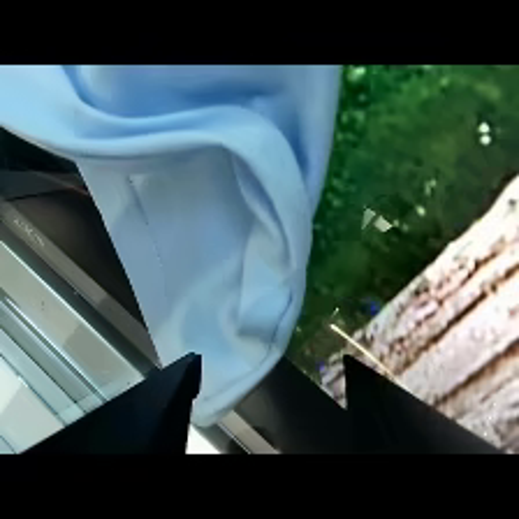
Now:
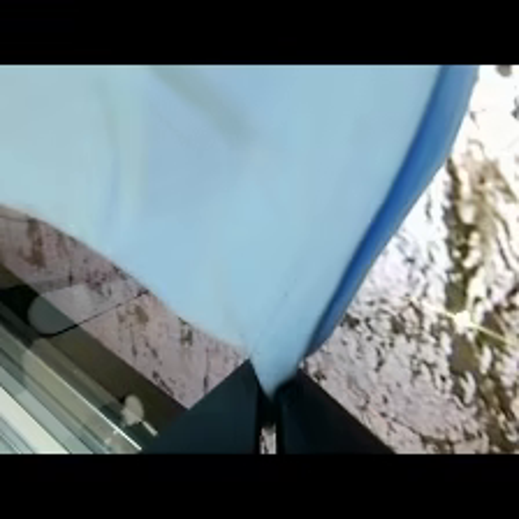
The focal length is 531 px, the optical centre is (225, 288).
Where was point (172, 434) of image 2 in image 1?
on the gripper
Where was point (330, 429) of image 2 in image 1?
on the gripper
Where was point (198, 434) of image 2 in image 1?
on the gripper
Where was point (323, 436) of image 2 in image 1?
on the gripper
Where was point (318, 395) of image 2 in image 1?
on the gripper
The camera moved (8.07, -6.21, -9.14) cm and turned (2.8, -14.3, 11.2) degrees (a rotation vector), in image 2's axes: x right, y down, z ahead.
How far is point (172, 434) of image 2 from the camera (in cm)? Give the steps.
In image 1: it moves with the camera, so can't triangulate
Depth by eye ~ 11.1 cm
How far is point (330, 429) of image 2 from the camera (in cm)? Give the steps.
In image 1: it moves with the camera, so can't triangulate
Depth by eye ~ 11.2 cm
